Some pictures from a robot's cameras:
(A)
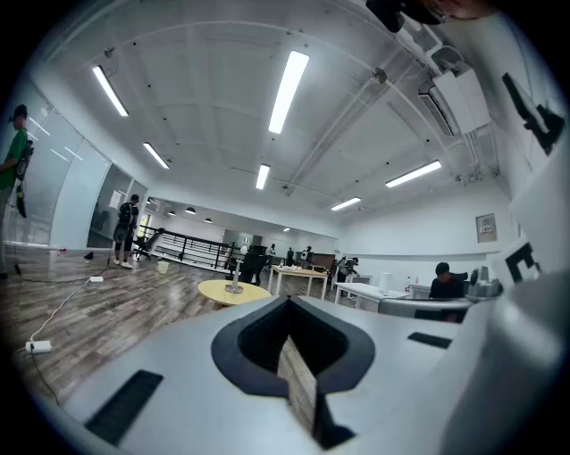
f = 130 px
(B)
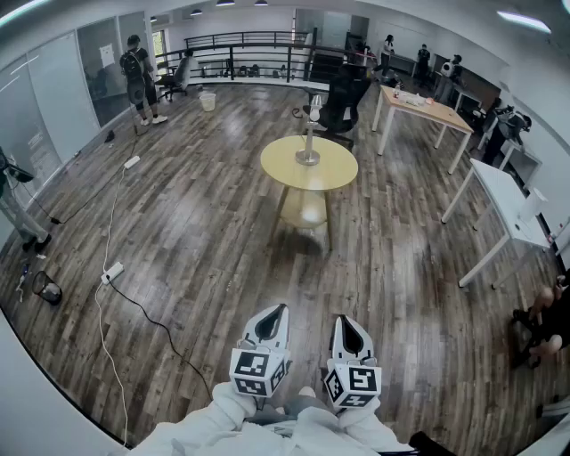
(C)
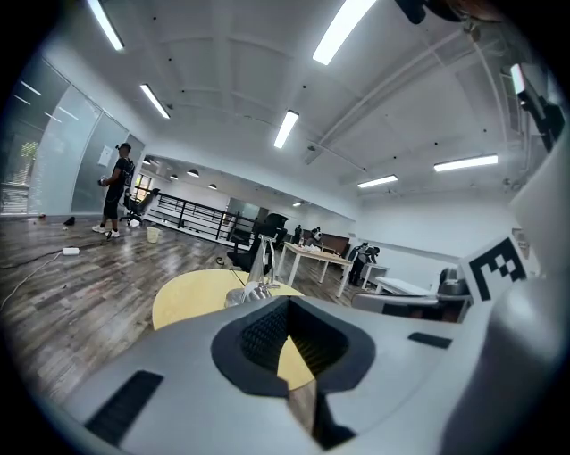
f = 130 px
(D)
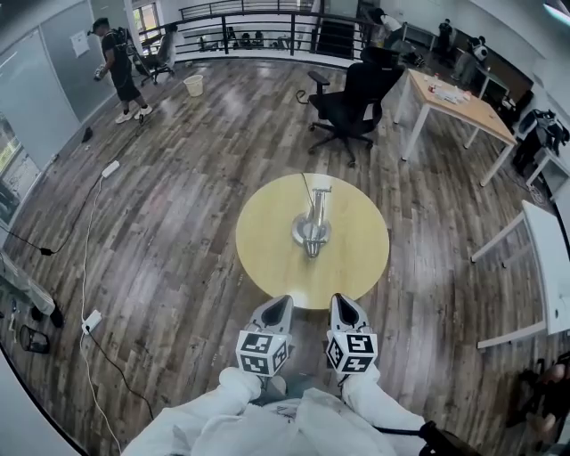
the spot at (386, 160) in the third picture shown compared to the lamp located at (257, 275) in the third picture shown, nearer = The lamp located at (257, 275) in the third picture shown
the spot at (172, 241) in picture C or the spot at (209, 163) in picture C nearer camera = The spot at (172, 241) in picture C
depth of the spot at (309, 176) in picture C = 4.31 metres
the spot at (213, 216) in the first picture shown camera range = 5.59 metres
